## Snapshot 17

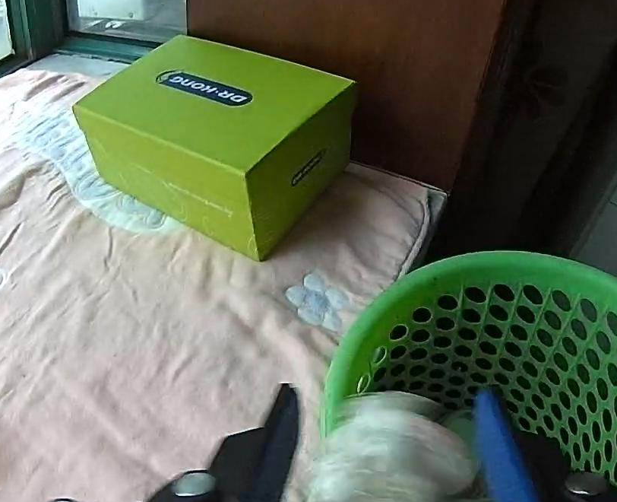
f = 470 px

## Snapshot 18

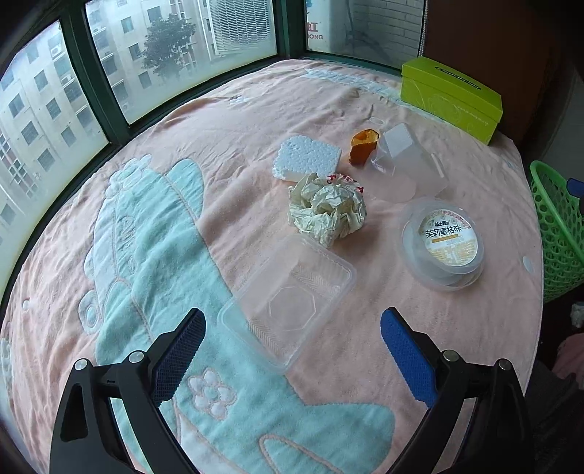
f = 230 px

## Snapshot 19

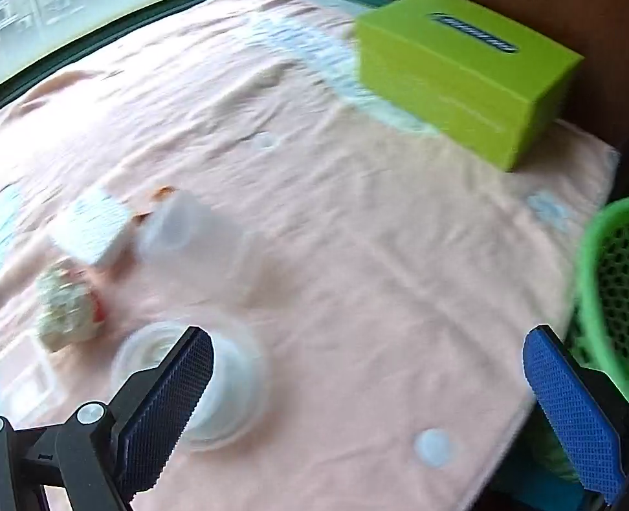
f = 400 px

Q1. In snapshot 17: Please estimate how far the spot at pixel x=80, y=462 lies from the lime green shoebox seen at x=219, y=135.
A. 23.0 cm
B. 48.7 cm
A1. A

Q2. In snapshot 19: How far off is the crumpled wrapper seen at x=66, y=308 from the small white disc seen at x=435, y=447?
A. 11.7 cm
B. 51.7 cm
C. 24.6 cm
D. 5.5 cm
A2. C

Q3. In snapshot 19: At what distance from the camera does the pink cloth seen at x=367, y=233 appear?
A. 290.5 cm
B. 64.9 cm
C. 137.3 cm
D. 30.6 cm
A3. D

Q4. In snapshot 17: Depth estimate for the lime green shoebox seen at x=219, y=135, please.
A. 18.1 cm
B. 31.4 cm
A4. B

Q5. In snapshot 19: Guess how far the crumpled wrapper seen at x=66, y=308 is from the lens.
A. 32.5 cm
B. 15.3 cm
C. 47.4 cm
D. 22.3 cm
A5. D

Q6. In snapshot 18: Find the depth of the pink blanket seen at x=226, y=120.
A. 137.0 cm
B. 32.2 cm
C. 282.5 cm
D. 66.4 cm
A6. B

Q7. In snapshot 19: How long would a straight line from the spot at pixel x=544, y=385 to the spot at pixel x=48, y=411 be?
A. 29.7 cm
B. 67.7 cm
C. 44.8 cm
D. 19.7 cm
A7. A

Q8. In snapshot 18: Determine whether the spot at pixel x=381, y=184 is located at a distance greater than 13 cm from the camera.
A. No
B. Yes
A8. B

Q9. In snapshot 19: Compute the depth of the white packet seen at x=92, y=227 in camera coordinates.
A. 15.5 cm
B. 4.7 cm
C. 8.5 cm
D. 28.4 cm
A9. D

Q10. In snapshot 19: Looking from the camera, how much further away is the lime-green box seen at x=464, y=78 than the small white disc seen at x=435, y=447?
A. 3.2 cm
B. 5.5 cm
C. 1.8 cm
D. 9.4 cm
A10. D

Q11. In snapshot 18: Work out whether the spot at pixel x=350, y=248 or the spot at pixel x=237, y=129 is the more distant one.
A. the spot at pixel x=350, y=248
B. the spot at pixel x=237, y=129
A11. B

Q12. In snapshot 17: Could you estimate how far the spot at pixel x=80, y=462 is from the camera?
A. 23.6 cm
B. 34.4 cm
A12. A

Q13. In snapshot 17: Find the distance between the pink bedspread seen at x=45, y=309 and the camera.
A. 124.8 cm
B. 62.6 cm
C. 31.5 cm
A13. C

